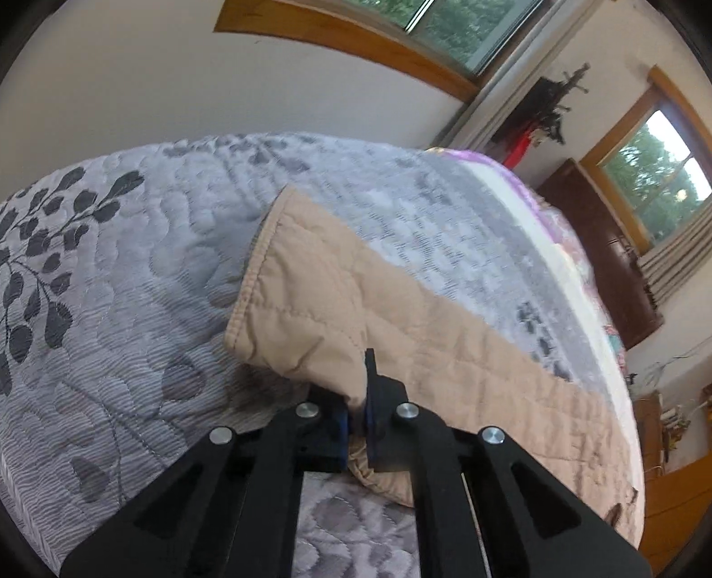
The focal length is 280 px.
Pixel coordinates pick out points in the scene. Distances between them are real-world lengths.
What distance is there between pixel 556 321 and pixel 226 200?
0.512 m

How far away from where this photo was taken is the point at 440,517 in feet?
0.130

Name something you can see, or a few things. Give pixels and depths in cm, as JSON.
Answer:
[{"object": "bedspread", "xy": [129, 310], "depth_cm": 13.2}]

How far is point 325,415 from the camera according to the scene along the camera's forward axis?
0.076 m

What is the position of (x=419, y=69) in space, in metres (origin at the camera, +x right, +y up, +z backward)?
(0.327, 1.136, -1.065)

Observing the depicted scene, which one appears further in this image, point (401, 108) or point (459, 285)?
point (401, 108)

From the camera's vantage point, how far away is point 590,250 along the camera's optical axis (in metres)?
1.958

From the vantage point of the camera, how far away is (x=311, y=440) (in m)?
0.068

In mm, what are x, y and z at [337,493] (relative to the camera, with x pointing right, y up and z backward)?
(-12, -124, -134)

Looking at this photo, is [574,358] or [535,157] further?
[535,157]

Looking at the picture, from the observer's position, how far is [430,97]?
4.156ft

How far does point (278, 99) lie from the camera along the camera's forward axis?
86.5cm

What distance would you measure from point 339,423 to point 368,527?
4.98 inches

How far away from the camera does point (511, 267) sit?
15.29 inches

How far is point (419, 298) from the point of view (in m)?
0.219

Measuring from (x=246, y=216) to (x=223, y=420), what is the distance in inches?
6.35

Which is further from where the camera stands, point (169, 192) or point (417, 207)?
point (417, 207)

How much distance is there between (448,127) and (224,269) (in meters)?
1.924
